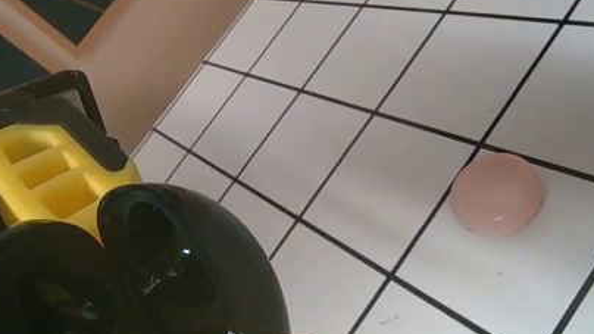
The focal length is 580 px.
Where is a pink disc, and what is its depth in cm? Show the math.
Pixel: (499, 192)
Edge pixels: (452, 194), (544, 194)
Apparent size = 544 - 452 = 92 px
Physical size ~ 4.9 cm
Distance from the camera = focal length * physical size / apparent size = 580 * 4.9 / 92 = 30.9 cm
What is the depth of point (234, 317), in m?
0.09
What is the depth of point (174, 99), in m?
0.69
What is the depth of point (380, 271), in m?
0.36
